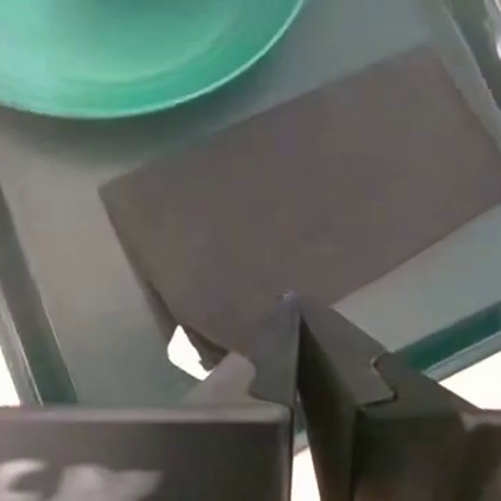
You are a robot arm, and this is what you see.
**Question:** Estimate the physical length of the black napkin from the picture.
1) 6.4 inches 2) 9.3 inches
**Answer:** 2) 9.3 inches

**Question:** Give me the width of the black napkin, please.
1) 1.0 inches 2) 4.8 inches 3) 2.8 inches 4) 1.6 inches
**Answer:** 2) 4.8 inches

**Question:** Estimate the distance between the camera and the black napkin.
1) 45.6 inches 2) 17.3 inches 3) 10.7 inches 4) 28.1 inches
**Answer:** 3) 10.7 inches

